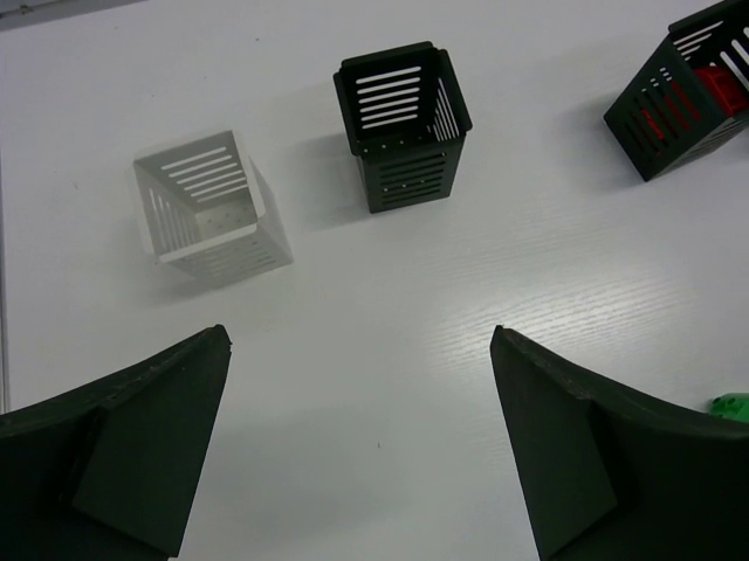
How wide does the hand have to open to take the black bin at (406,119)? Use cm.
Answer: 8.5 cm
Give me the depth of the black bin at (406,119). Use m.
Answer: 0.413 m
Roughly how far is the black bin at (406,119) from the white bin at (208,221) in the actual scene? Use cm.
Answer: 20.2 cm
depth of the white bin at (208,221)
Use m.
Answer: 0.418 m
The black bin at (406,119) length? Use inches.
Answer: 4.9 in
